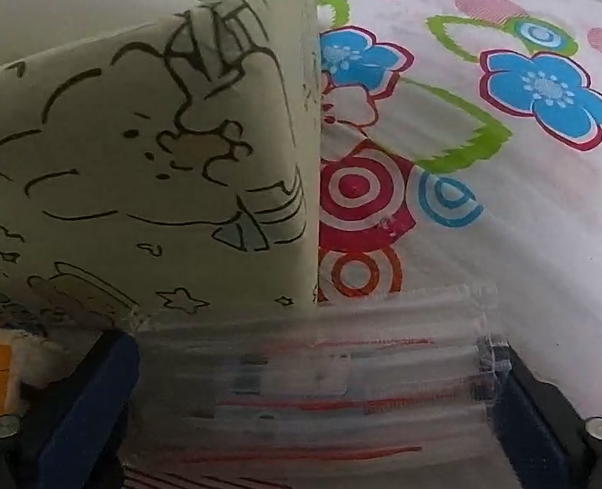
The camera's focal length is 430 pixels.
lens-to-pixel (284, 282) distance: 0.099 meters.
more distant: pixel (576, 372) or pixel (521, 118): Pixel (521, 118).
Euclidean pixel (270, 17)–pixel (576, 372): 0.123 meters.
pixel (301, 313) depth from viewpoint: 0.113 meters.
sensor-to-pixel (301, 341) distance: 0.112 meters.
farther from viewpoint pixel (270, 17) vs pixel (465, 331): Pixel (465, 331).
